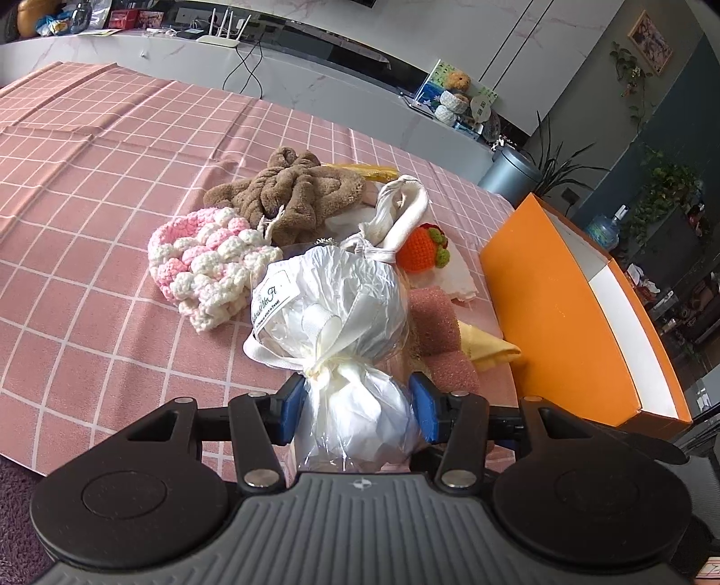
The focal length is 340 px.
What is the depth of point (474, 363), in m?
0.257
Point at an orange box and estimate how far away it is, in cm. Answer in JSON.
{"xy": [581, 327], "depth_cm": 24.1}
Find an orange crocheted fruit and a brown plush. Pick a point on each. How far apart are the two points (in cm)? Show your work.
Orange crocheted fruit: pixel (416, 257), depth: about 28.7 cm
Brown plush: pixel (313, 194), depth: about 25.3 cm
Gap across the image: about 9.7 cm
Depth gap = 28.7 - 25.3 = 3.4 cm
Distance = sqrt(gap across the image^2 + depth gap^2) = sqrt(9.7^2 + 3.4^2) = 10.3 cm
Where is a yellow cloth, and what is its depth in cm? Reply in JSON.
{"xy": [483, 348], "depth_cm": 25.5}
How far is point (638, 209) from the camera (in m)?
1.897
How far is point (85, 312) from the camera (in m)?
0.167
